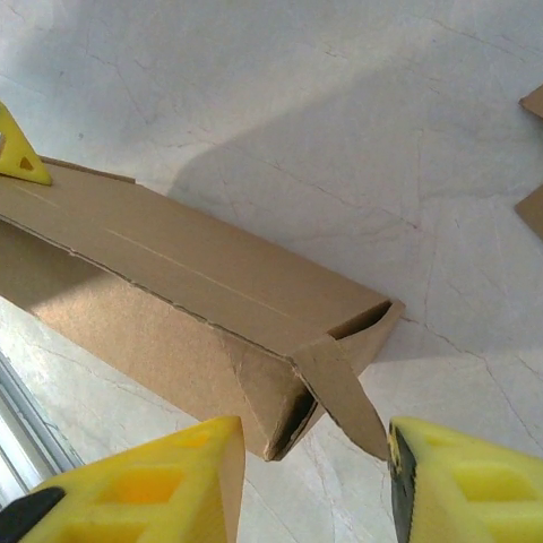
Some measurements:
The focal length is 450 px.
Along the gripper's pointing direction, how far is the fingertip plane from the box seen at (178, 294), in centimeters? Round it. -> 4 cm forward.
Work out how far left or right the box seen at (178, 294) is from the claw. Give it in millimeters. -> For the box seen at (178, 294): 37 mm left.
